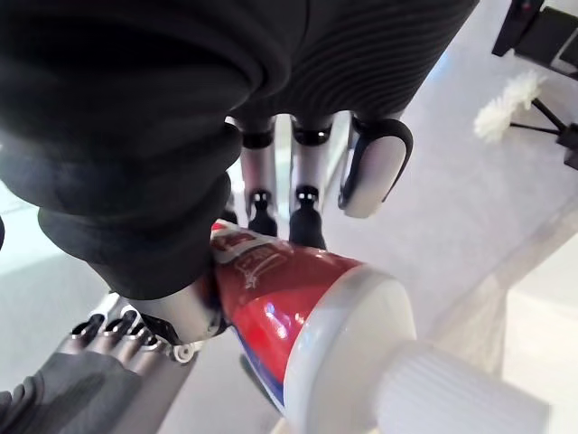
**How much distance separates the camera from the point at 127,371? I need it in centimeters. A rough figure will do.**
14 cm

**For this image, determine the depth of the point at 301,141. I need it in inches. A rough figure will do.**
5 in

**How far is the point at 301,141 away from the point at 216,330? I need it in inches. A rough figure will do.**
3 in

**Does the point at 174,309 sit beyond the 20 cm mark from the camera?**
no

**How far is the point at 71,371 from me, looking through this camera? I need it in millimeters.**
141 mm

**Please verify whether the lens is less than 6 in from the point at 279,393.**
yes

